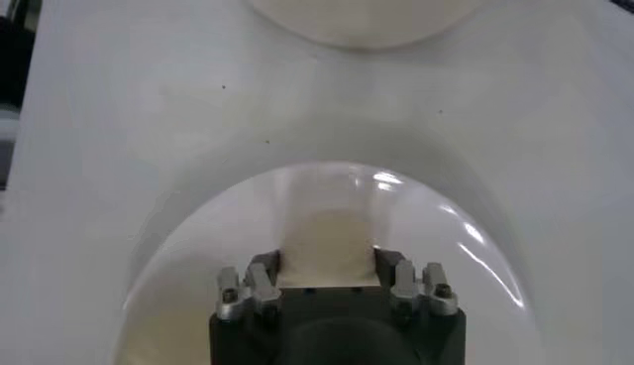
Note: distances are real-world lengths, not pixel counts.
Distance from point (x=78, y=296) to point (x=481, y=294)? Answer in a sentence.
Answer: Measured in 3D, the distance from point (x=481, y=294) to point (x=78, y=296) is 316 mm.
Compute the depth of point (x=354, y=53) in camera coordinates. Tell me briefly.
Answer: Point (x=354, y=53) lies at roughly 290 mm from the camera.
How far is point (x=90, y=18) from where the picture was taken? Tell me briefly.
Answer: The range from the camera to point (x=90, y=18) is 277 mm.
